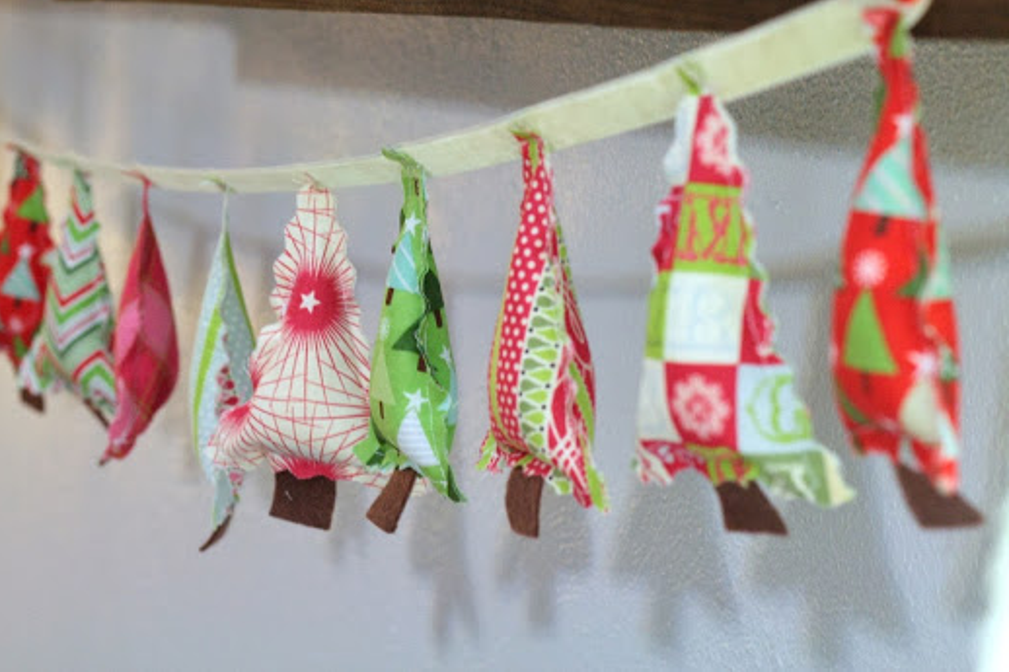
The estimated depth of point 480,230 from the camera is 88.0 centimeters.
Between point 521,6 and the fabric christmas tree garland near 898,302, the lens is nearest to the fabric christmas tree garland near 898,302.
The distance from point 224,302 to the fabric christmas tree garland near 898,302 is 32.6 centimeters.
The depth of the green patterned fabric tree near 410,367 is 72.1 centimeters.
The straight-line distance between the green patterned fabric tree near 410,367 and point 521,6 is 12.1 centimeters.
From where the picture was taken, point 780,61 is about 60.2 centimeters away.
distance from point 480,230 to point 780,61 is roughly 29.0 centimeters
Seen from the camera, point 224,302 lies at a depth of 84.8 centimeters.
